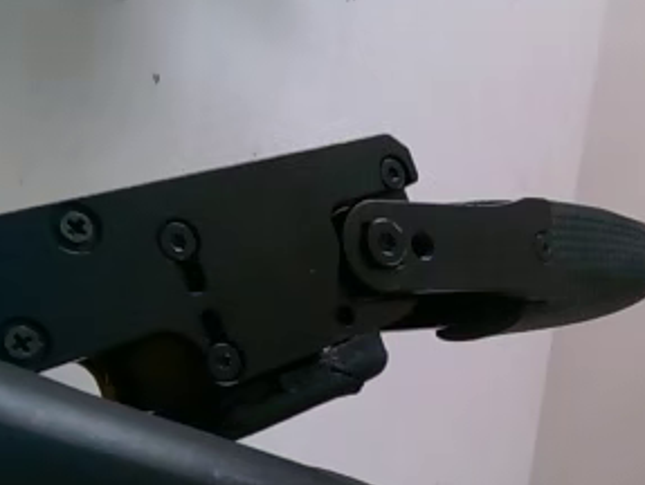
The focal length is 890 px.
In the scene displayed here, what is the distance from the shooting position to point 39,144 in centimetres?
25.0

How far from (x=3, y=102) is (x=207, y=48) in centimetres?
8.8

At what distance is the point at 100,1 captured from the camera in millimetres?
270

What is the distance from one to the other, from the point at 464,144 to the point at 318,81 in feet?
0.535

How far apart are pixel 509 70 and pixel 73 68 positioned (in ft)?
1.227

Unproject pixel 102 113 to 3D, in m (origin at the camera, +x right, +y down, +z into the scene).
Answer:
(-0.061, -0.036, 0.270)

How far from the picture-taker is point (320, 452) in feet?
1.244

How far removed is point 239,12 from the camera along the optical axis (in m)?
0.327

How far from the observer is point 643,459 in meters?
0.616

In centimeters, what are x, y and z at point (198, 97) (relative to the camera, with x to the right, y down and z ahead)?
(-3.9, -4.7, 30.8)

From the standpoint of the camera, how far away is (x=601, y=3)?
77.2 cm

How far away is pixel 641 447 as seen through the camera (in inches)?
24.42

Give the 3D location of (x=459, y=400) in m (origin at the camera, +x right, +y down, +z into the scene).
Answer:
(0.081, 0.094, 0.515)

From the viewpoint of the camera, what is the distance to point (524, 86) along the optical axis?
1.988 ft

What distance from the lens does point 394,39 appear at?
435 mm
